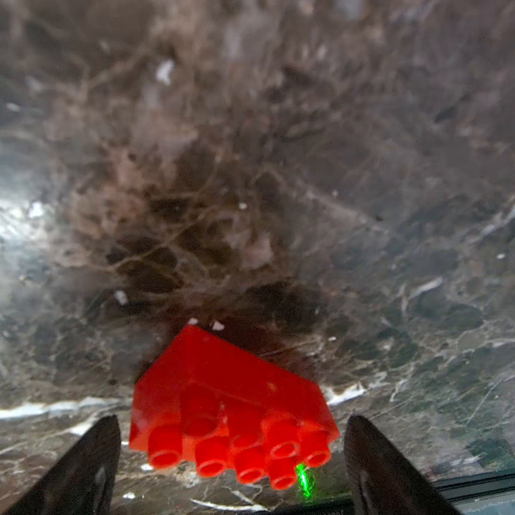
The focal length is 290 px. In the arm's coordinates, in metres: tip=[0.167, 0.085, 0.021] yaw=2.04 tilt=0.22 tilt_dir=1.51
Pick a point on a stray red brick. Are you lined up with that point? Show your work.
Stray red brick: at (222, 392)
Going straight down, the gripper lands at: (231, 429)
Error right in the image ≈ -0.003 m
Error up in the image ≈ 0.024 m
Image right, in the arm's axes = (cos(yaw), sin(yaw)) = (cos(2.04), sin(2.04)) = (-0.452, 0.892)
Image up, in the arm's axes = (-sin(yaw), cos(yaw)) = (-0.892, -0.452)
Move = error right × image right + error up × image up = -0.003 × (-0.452, 0.892) + 0.024 × (-0.892, -0.452) = (-0.020, -0.014) m
New position = tip + move = (0.167, 0.085) + (-0.020, -0.014) = (0.147, 0.071) m
Distance to move = √((-0.020)² + (-0.014)²) = 0.024 m
Lined up (within 0.02 m)? 0.024 ≥ 0.02, so no
